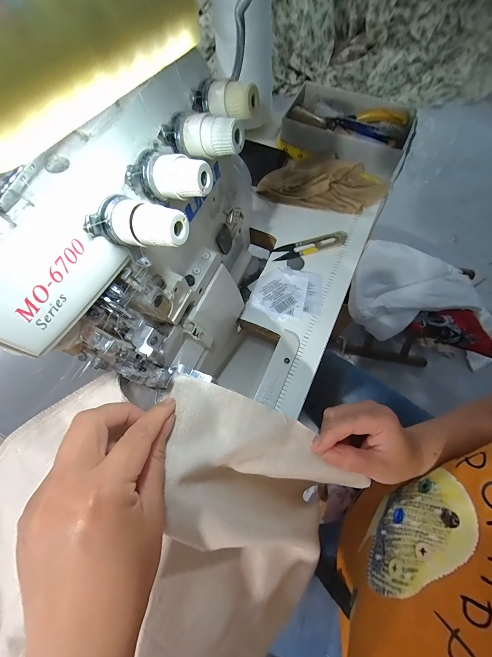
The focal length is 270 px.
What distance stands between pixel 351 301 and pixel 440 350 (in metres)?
0.598

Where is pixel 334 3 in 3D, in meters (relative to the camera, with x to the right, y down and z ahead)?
(0.472, -1.736, 1.445)

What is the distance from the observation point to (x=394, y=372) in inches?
43.21

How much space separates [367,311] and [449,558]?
631mm

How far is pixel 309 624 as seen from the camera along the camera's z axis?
1.271ft

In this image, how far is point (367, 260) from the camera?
32.71 inches

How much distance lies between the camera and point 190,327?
0.799ft

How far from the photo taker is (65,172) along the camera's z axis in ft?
0.417

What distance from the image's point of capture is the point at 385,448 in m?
0.257

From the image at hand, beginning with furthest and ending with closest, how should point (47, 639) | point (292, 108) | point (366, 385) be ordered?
point (366, 385) > point (292, 108) > point (47, 639)

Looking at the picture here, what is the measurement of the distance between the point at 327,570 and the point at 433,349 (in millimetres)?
966

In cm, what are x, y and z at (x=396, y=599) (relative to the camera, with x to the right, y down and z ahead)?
(13.1, 23.5, 23.5)

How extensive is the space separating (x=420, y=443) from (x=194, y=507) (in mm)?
246

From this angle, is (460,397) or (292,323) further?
(460,397)

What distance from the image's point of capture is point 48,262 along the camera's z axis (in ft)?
0.410

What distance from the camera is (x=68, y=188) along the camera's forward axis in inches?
5.06

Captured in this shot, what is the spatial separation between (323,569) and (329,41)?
2295 mm

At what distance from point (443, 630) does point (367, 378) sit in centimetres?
33.3

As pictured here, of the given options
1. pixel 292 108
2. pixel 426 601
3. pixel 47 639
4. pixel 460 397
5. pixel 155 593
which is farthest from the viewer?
pixel 460 397

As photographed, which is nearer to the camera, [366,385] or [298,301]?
[298,301]

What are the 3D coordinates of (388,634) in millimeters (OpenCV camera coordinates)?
(116, 249, 220)

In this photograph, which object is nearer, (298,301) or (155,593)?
(155,593)

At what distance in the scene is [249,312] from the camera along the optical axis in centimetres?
34.0
